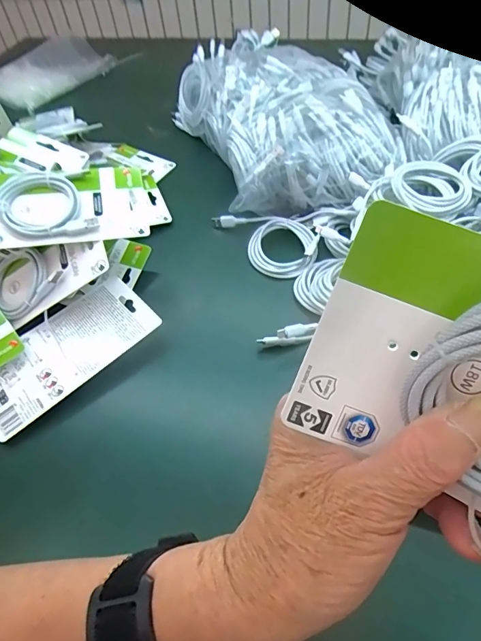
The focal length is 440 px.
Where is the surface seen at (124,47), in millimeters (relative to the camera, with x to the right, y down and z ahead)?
(-210, -495, 790)

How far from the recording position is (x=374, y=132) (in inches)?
19.19

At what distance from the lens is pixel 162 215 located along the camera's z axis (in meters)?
0.562

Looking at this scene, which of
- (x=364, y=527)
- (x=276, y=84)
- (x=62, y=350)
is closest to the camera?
(x=364, y=527)

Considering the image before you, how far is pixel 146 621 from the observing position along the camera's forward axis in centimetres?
19.0

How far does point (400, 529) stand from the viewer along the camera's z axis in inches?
6.46

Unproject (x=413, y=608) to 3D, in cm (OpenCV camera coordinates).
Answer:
(11.3, 18.8, 28.5)

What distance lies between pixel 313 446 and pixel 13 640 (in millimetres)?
173

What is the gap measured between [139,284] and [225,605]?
375 millimetres

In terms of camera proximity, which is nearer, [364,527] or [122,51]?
[364,527]

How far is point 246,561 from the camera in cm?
18.1

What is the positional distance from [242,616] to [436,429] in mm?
106

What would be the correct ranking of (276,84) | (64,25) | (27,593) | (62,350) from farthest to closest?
(64,25), (276,84), (62,350), (27,593)

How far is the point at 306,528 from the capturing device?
170 mm

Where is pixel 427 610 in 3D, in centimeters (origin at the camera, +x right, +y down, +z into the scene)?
(12.1, 18.8, 28.3)

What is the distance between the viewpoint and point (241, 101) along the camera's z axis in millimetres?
530

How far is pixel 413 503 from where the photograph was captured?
0.160m

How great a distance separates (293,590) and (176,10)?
1.379 m

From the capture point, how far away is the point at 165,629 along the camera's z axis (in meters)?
0.186

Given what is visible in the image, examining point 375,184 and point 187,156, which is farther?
point 187,156

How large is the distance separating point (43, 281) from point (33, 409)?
0.128 meters

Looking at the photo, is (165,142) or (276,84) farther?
(165,142)

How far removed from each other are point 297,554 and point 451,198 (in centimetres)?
38.4
